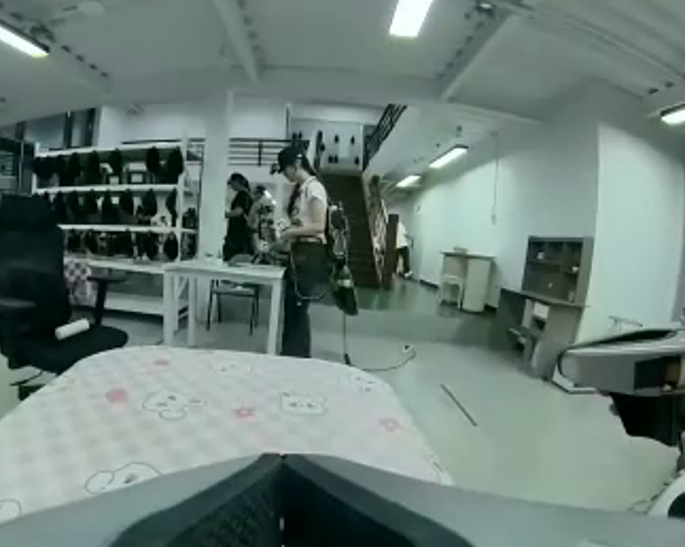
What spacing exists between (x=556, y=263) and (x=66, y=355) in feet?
13.038

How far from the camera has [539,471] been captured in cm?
143.0

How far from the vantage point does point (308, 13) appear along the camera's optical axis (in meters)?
2.230

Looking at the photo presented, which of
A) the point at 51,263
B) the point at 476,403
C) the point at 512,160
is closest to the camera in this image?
the point at 51,263

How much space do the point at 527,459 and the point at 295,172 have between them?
2.227 meters

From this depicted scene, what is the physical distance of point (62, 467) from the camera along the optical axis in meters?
0.218

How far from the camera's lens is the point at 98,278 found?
1.367 metres

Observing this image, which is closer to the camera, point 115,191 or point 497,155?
point 115,191

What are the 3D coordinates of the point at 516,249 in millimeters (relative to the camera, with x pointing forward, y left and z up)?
(3916, -2168, 321)

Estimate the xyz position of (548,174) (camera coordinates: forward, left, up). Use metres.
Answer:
(3.248, -2.224, 1.063)

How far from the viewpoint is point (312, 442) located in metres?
0.387

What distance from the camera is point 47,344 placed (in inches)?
40.33

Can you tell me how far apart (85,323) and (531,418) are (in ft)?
9.158

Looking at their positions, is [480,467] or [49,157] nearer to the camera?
[480,467]

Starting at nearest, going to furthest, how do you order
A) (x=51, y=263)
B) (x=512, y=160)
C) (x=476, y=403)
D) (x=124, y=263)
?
1. (x=51, y=263)
2. (x=476, y=403)
3. (x=124, y=263)
4. (x=512, y=160)

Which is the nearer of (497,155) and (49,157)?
(49,157)

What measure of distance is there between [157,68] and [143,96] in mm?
354

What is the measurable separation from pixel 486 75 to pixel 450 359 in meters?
2.684

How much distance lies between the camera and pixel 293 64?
304.3 centimetres

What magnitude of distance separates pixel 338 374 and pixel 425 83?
11.671 feet

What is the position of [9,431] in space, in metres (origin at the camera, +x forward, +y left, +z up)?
(0.229, 0.394, -0.189)

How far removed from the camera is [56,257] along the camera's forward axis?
1257 mm

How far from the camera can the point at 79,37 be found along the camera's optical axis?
1.956m
